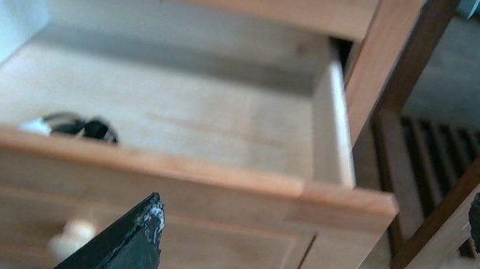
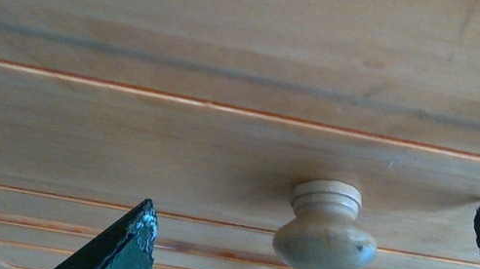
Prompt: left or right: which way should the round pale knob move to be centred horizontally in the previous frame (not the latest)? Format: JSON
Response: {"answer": "right"}

